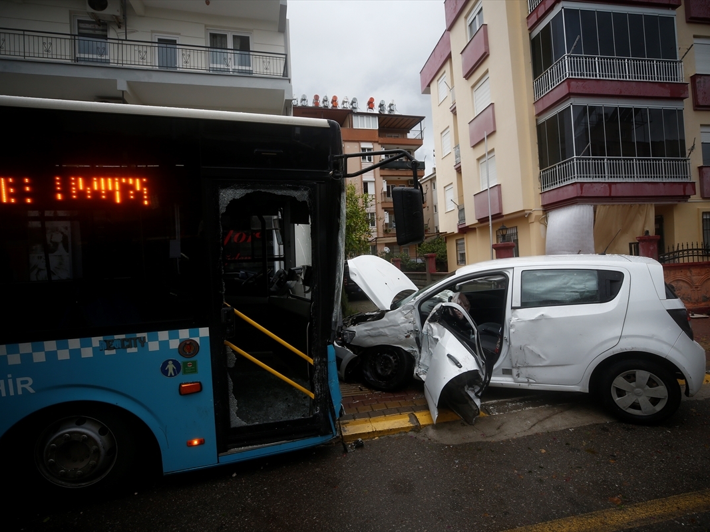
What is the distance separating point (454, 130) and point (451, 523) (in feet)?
71.1

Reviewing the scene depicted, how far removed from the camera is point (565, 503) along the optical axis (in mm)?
2745

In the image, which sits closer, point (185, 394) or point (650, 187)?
point (185, 394)

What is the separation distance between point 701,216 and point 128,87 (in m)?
19.8

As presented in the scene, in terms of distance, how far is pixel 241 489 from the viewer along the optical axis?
3.05 metres

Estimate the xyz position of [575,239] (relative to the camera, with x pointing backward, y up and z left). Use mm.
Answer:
(-13110, 917, -7509)

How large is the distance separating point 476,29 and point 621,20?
5899 mm

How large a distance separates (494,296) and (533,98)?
12.2 m

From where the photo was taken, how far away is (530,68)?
14.8m

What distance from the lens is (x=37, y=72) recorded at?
382 inches

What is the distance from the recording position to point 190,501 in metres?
2.93

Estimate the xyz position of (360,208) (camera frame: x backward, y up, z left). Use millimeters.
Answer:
(-17060, 2530, -250)

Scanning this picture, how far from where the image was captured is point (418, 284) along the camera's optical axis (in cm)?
1813

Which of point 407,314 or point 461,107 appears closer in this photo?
point 407,314

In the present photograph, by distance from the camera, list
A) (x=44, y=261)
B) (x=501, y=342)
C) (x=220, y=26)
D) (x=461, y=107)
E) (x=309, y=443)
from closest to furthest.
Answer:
(x=44, y=261), (x=309, y=443), (x=501, y=342), (x=220, y=26), (x=461, y=107)

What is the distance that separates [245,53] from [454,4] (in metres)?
12.3

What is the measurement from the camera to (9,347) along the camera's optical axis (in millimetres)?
2580

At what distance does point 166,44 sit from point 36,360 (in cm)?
1120

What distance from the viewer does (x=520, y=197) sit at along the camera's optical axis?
14786 mm

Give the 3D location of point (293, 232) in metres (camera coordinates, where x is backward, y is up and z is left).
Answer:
(-4.43, 0.38, 0.69)

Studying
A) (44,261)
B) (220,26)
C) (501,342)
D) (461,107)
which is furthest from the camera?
(461,107)

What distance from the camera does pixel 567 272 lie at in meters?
4.18
